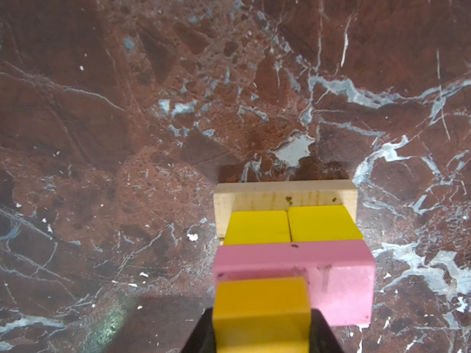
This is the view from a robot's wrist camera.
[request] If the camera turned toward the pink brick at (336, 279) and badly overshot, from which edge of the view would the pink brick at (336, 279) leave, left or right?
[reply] left
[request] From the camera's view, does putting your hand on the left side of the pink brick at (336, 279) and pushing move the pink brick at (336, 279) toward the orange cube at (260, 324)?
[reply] no
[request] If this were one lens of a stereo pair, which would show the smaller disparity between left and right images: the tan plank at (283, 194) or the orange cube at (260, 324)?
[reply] the tan plank
